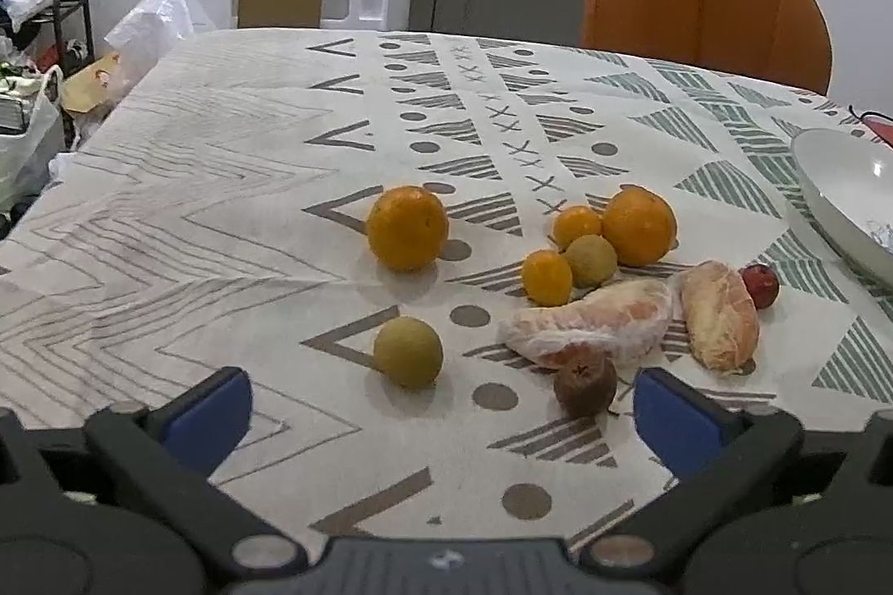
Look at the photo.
- Determine the physical width of the yellow-green fruit at pixel <408, 349>. Use centimetres. A rough figure will do.
- 3 centimeters
- How wide is the orange at pixel <408, 219>, so I know how far to open the claw? Use centimetres. A rough figure will do.
- 4 centimeters
- What is the Euclidean distance between the small red fruit at pixel <759, 278> and the yellow-green fruit at pixel <408, 349>? Use centimetres. A rough figure will do.
- 20 centimeters
- Which is nearer to us in this shot, the yellow-green fruit at pixel <408, 349> or the orange at pixel <408, 219>?
- The yellow-green fruit
